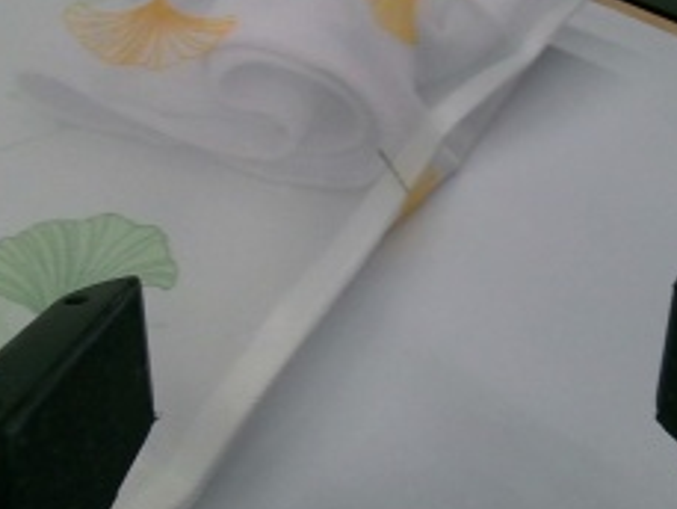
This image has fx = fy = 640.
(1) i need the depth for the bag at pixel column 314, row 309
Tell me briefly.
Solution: I'd say 167 mm.
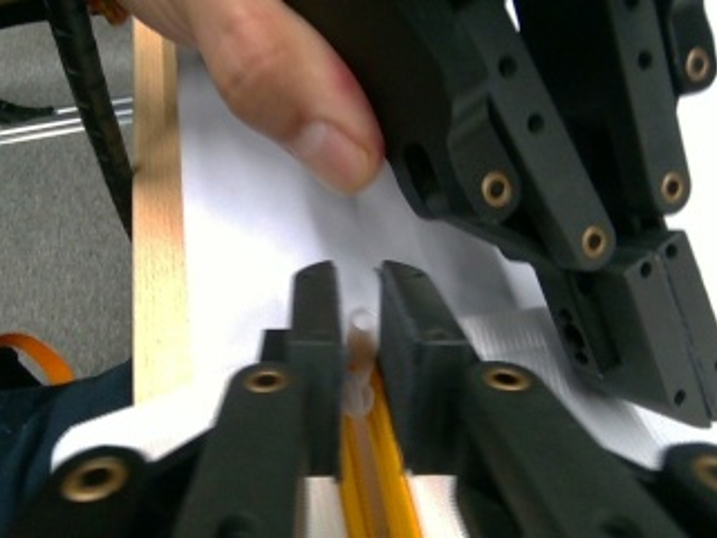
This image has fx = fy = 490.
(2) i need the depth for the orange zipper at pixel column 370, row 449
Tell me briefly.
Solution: I'd say 106 mm.
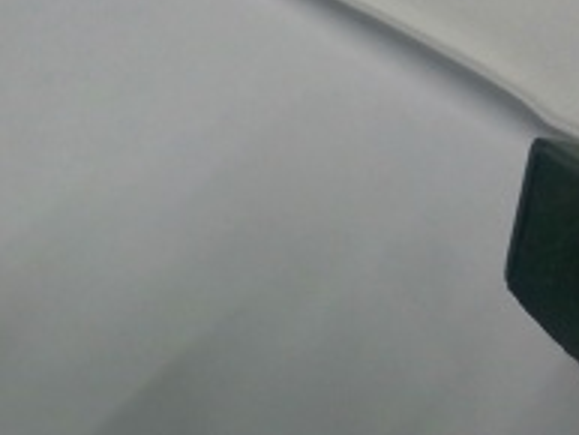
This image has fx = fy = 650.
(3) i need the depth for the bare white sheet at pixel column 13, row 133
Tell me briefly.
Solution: I'd say 158 mm.
